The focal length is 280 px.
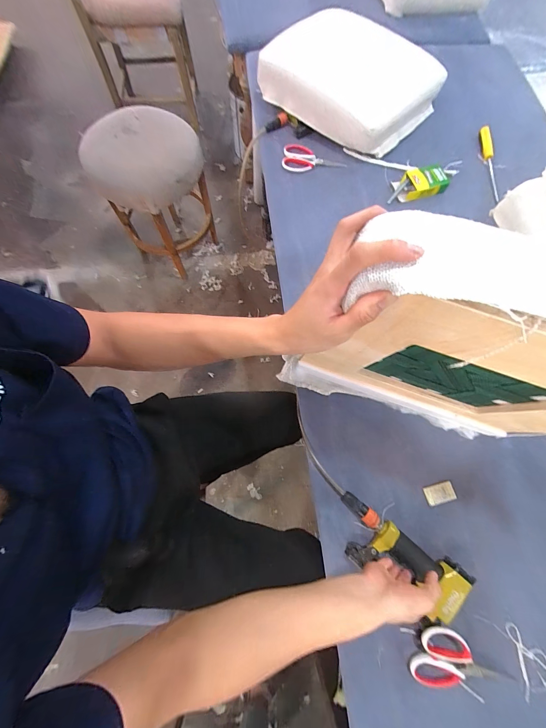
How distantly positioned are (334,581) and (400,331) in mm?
365

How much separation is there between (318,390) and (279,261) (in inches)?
18.84

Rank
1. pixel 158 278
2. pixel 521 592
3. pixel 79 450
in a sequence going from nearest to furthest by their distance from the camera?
pixel 79 450
pixel 521 592
pixel 158 278

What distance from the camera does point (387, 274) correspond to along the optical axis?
23.3 centimetres

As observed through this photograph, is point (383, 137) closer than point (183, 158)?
Yes

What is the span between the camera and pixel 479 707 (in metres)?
0.485

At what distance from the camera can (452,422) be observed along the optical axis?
0.599 m

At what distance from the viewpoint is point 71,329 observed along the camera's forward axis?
32.3 centimetres

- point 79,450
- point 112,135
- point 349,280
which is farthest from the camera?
point 112,135

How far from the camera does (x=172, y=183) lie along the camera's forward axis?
3.529ft

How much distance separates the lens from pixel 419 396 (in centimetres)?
54.5

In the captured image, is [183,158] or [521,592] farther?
[183,158]

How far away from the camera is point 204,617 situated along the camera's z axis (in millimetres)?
368

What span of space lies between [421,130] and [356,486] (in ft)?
3.626

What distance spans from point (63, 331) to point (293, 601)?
17.75 inches

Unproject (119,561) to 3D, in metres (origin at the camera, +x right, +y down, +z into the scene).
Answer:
(-0.214, 0.275, 0.389)

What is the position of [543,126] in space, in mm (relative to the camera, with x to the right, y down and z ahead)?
(887, -778, 914)

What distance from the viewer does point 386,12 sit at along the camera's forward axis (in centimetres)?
106.6

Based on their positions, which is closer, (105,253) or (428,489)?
(428,489)

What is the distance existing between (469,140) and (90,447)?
1306 mm

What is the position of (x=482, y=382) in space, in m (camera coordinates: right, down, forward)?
(0.307, 0.027, 0.409)

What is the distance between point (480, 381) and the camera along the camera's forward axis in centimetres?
40.8

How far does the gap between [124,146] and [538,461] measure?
1.670 metres
